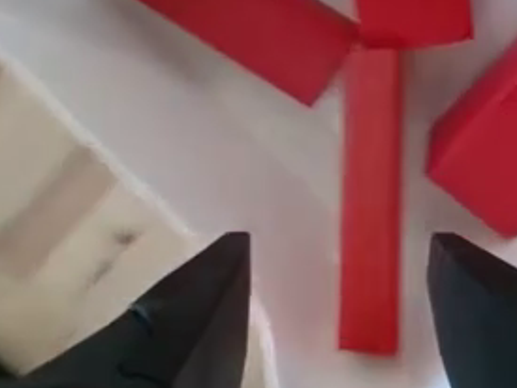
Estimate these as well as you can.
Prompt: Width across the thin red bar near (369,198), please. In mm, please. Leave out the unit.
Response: 14

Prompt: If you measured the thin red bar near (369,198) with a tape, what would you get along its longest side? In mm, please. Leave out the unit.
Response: 76

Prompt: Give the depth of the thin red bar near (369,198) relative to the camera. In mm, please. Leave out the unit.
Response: 150

